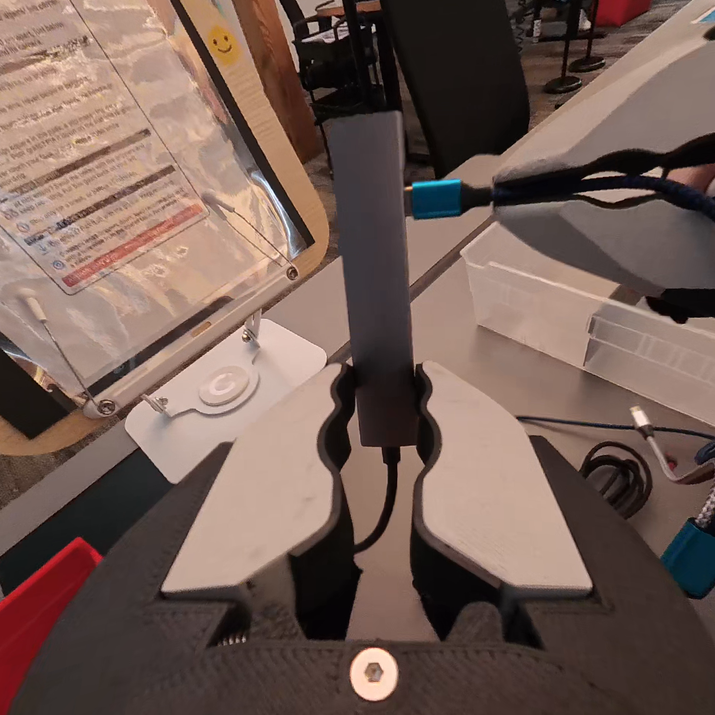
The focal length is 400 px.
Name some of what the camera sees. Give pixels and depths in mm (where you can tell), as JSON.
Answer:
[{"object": "clear stand", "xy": [63, 149]}, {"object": "clear plastic bin", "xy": [582, 315]}, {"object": "slim grey hub", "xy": [371, 237], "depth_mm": 125}, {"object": "plug", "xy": [436, 199], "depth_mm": 121}]

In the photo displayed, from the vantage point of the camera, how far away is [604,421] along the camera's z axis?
35.5cm

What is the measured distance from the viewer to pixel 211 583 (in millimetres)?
62

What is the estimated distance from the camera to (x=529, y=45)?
3.782 meters

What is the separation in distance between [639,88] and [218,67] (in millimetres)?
357

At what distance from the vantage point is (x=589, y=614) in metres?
0.054

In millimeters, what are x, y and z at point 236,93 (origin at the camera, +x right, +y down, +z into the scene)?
(-99, -218, 373)

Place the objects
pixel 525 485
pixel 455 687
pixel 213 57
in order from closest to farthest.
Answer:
pixel 455 687 < pixel 525 485 < pixel 213 57

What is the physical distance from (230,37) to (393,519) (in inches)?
16.83

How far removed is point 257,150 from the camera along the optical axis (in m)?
0.386

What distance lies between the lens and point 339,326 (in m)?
0.546

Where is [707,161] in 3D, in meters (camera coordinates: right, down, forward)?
(0.102, -0.056, 0.115)

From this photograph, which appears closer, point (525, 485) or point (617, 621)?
point (617, 621)

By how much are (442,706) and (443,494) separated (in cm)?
3.7

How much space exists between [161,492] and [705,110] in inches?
18.90

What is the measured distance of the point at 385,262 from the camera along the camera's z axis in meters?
0.126

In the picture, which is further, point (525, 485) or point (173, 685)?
point (525, 485)

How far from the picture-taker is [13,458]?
1624mm
